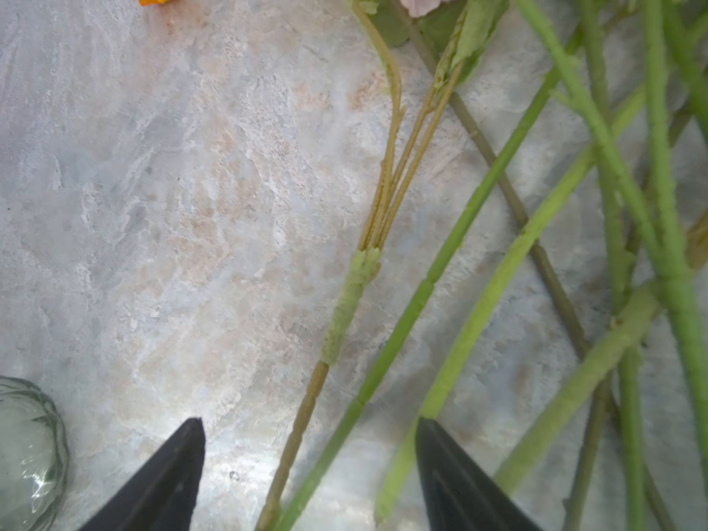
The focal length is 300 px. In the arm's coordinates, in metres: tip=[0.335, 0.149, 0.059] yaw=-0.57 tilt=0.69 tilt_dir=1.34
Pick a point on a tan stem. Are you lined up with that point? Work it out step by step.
Tan stem: at (299, 427)
Going straight down, the gripper lands at: (342, 398)
Offset right in the image: about -0.021 m
Offset up in the image: about -0.014 m
Image right, in the arm's axes = (cos(yaw), sin(yaw)) = (cos(-0.57), sin(-0.57)) = (0.842, -0.540)
Image up, in the arm's axes = (-sin(yaw), cos(yaw)) = (0.540, 0.842)
Move = offset right * image right + offset up * image up = -0.021 * (0.842, -0.540) + (-0.014) * (0.540, 0.842) = (-0.025, 0.000) m
Target = tip + move = (0.335, 0.149) + (-0.025, 0.000) = (0.310, 0.149) m
Distance to move = sqrt((-0.025)^2 + 0.000^2) = 0.025 m
Lined up (within 0.02 m)? 0.025 >= 0.02, so no
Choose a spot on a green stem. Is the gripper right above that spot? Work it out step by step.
Green stem: at (371, 382)
Going straight down, the gripper lands at: (342, 398)
Offset right in the image: about 0.015 m
Offset up in the image: about 0.008 m
Image right, in the arm's axes = (cos(yaw), sin(yaw)) = (cos(-0.57), sin(-0.57)) = (0.842, -0.540)
Image up, in the arm's axes = (-sin(yaw), cos(yaw)) = (0.540, 0.842)
Move = offset right * image right + offset up * image up = 0.015 * (0.842, -0.540) + 0.008 * (0.540, 0.842) = (0.017, -0.001) m
Target = tip + move = (0.335, 0.149) + (0.017, -0.001) = (0.352, 0.148) m
Distance to move = sqrt(0.017^2 + (-0.001)^2) = 0.017 m
Lined up (within 0.02 m)? 0.017 < 0.02, so yes
